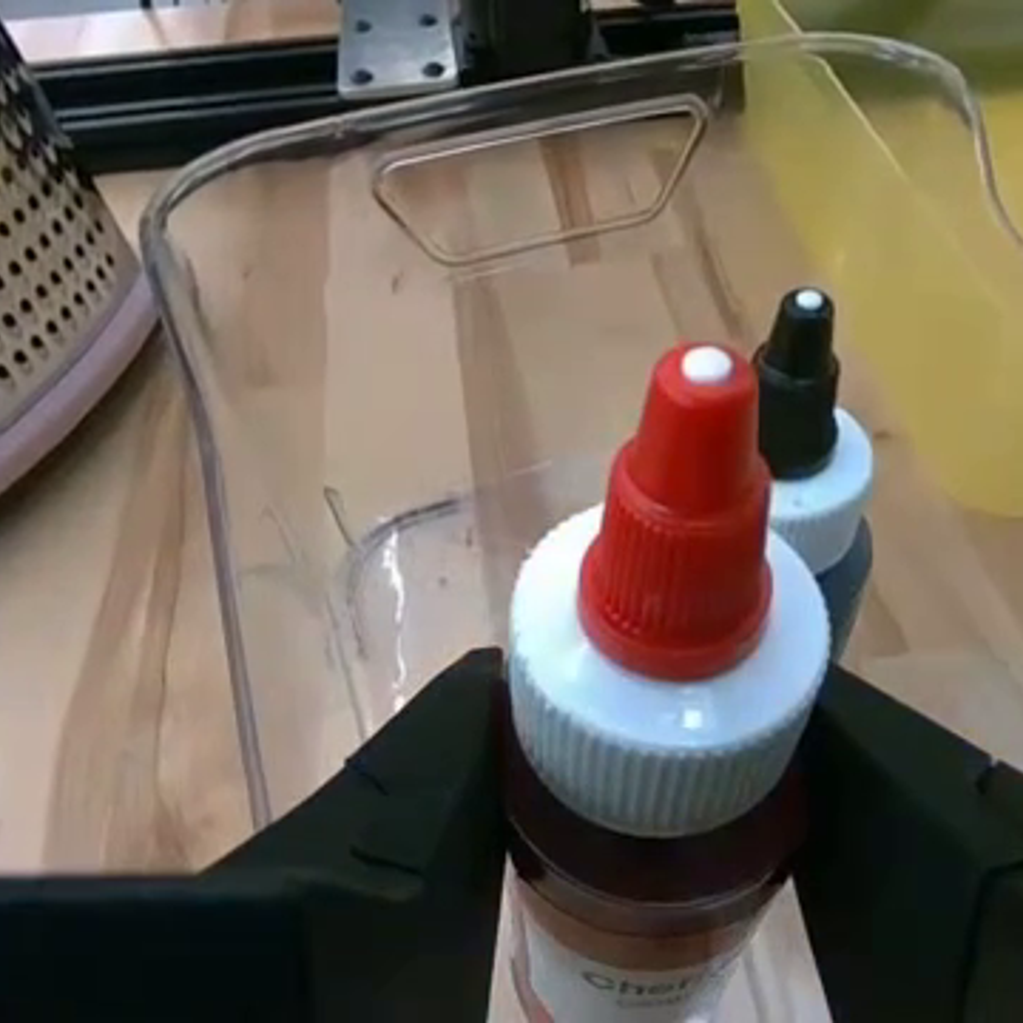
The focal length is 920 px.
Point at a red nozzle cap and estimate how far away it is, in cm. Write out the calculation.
Position in the image: (677, 566)
Endpoints: (674, 350), (674, 677)
Size in pixels = 677 - 350 = 327 px
Actual size ≈ 2.5 cm
Distance from the camera = focal length · actual size / size in pixels = 920 · 2.5 / 327 = 7.0 cm
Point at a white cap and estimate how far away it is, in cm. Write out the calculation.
Position in the image: (657, 754)
Endpoints: (509, 657), (810, 700)
Size in pixels = √((810 - 509)² + (700 - 657)²) = 304 px
Actual size ≈ 2.5 cm
Distance from the camera = focal length · actual size / size in pixels = 920 · 2.5 / 304 = 7.6 cm
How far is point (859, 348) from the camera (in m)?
0.294
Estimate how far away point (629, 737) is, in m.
0.071
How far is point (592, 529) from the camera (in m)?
0.083
